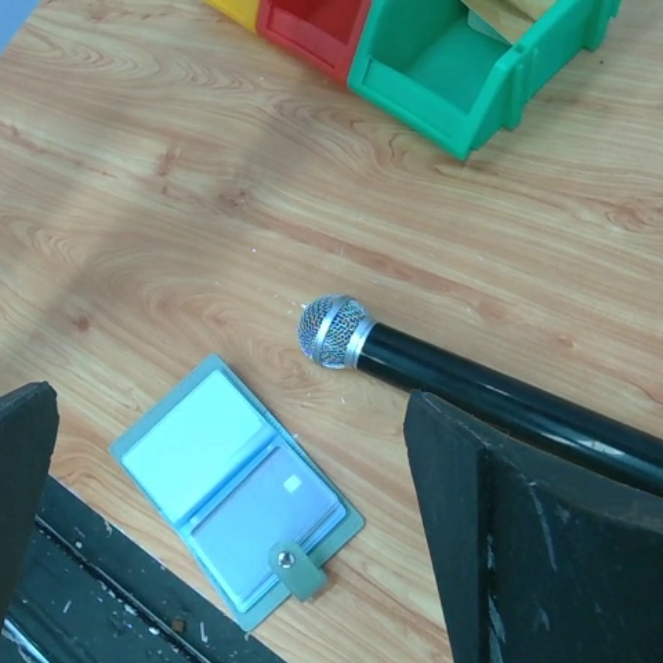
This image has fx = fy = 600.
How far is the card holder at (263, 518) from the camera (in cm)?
40.1
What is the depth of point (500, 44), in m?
0.47
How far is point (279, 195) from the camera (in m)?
0.50
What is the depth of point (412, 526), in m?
0.37
